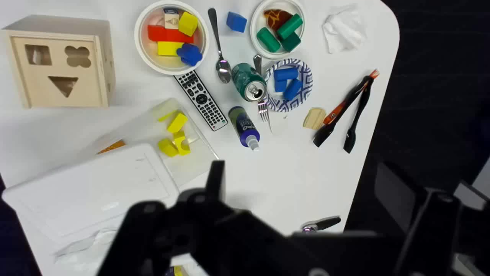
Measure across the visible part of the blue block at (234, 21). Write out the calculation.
True size ≈ 4.6 cm
Edges: (226, 19), (246, 25)
Size in the image = √((246 - 226)² + (25 - 19)²) = 21 px
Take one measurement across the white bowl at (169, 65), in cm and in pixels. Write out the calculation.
True size ≈ 15.3 cm
Edges: (134, 37), (208, 37)
Size in the image = 208 - 134 = 74 px
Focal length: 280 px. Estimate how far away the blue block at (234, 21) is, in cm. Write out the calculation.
Distance from the camera = focal length · true size / size in the image = 280 · 4.6 / 21 = 61.3 cm
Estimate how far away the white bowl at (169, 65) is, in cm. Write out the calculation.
Distance from the camera = focal length · true size / size in the image = 280 · 15.3 / 74 = 57.9 cm
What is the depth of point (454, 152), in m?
2.306
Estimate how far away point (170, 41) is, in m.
0.613
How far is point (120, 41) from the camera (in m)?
0.624
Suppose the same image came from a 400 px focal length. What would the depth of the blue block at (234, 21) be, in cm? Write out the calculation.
Distance from the camera = focal length · true size / size in the image = 400 · 4.6 / 21 = 87.6 cm
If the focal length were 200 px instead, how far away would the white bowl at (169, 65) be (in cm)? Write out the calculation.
Distance from the camera = focal length · true size / size in the image = 200 · 15.3 / 74 = 41.4 cm
